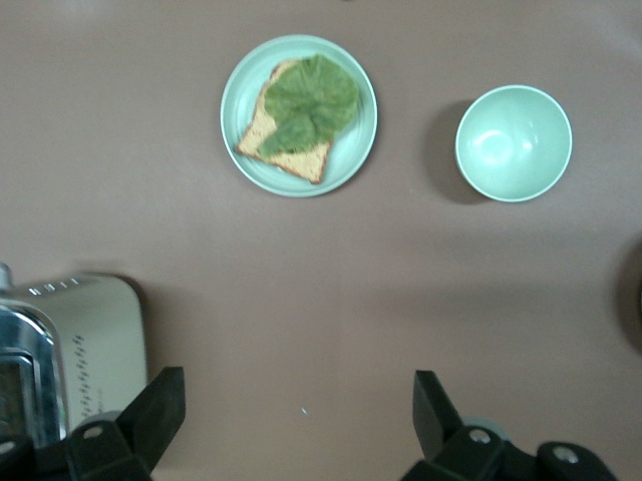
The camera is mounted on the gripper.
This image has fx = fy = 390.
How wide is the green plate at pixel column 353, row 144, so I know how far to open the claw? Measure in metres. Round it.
0.20 m
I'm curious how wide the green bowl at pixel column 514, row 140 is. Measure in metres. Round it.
0.13 m
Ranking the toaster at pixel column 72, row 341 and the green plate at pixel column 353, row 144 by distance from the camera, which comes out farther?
the green plate
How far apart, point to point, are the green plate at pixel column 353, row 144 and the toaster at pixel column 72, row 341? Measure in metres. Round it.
0.39 m
